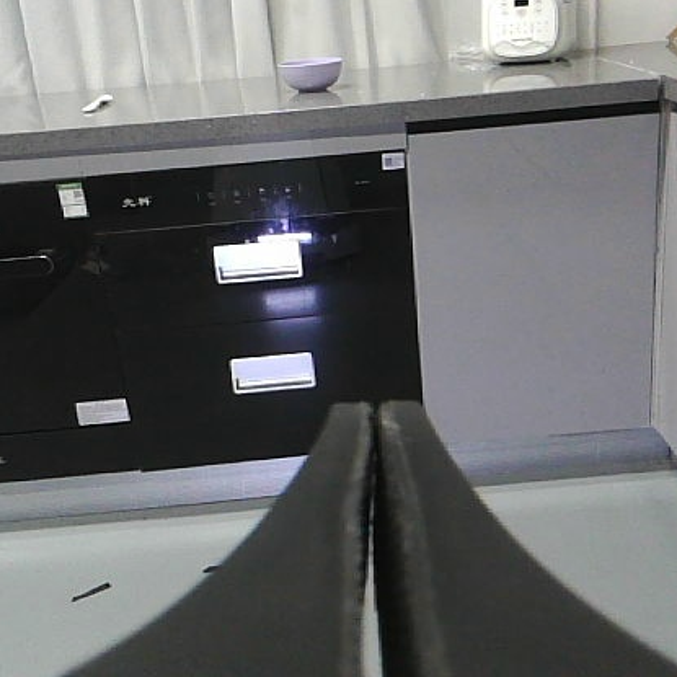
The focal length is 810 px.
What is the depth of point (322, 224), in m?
1.508
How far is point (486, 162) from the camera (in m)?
1.469
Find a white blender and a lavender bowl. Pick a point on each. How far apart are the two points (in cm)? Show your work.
White blender: pixel (529, 15), depth ≈ 173.2 cm
Lavender bowl: pixel (315, 74), depth ≈ 160.2 cm
Difference in the image plane ≈ 47.4 cm
Depth difference = 173.2 - 160.2 = 13.0 cm
Distance = √(difference in the image plane² + depth difference²) = √(47.4² + 13.0²) = 49.2 cm
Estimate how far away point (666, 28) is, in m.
2.014
